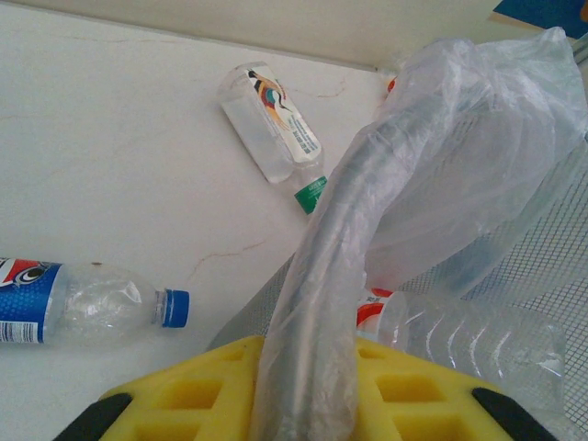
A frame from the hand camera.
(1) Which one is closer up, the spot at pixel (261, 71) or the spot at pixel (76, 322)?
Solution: the spot at pixel (76, 322)
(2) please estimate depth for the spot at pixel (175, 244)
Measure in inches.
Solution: 13.7 inches
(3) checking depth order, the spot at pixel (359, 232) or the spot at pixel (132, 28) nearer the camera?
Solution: the spot at pixel (359, 232)
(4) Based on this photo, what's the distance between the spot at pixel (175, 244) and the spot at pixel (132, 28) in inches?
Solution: 10.9 inches
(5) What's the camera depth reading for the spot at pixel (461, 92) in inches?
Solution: 4.6 inches
